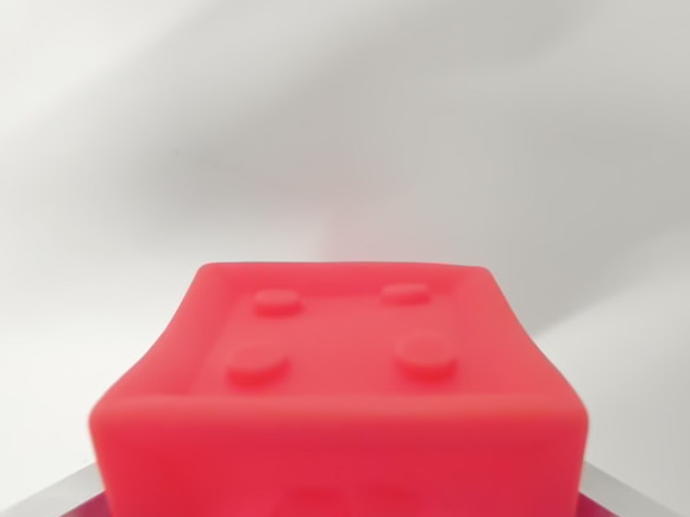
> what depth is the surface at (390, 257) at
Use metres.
0.157 m.
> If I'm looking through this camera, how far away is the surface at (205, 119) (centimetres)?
14.8 cm.
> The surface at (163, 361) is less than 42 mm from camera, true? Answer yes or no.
No.
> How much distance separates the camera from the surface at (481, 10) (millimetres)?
139 mm.
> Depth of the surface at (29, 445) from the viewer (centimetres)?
17.6 cm.
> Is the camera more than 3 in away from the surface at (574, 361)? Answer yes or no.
Yes.
